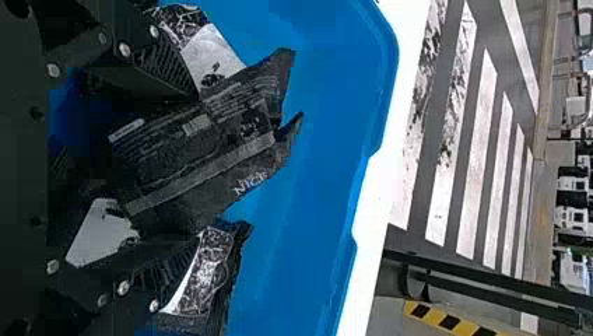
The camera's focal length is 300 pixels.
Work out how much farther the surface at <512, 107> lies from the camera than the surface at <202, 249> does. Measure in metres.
Around 3.95 m

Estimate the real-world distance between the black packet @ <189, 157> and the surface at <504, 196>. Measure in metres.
Around 4.63 m

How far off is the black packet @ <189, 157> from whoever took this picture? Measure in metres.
Around 0.15 m

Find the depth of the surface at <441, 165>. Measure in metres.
Around 2.47 m

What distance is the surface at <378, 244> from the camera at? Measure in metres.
Around 0.42 m

